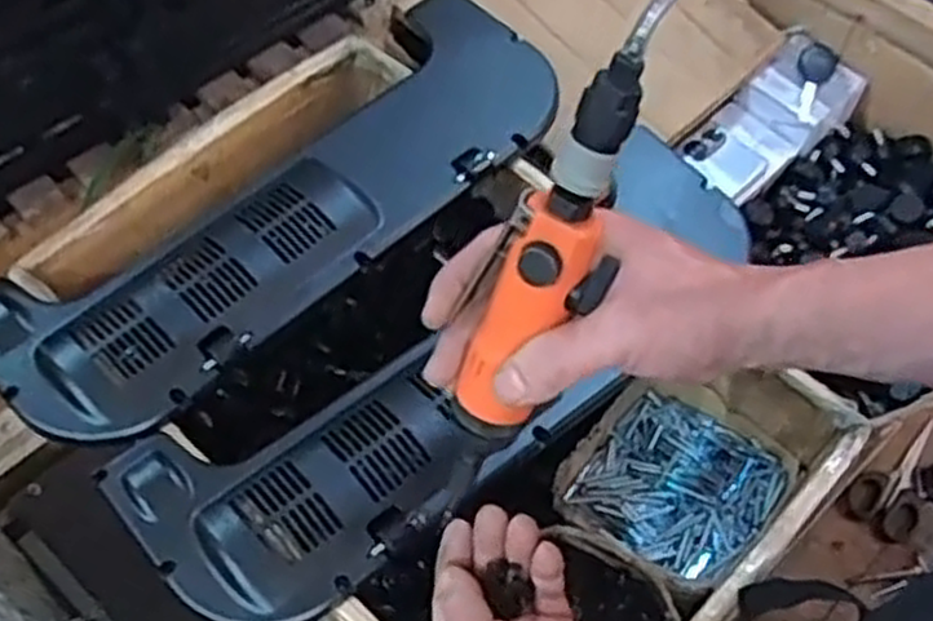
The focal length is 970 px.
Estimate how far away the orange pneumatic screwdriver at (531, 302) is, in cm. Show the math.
Edge pixels: (637, 48), (448, 512)
Actual size across the line of sight ≈ 23.7 cm
Size in pixels = √((637 − 448)² + (512 − 48)²) = 501 px
Distance = focal length × actual size ÷ size in pixels = 970 × 23.7 ÷ 501 = 45.9 cm
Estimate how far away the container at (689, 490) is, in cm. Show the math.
Edge pixels: (588, 432), (759, 539)
Actual size across the line of sight ≈ 16.0 cm
Size in pixels = √((759 − 588)² + (539 − 432)²) = 202 px
Distance = focal length × actual size ÷ size in pixels = 970 × 16.0 ÷ 202 = 76.8 cm
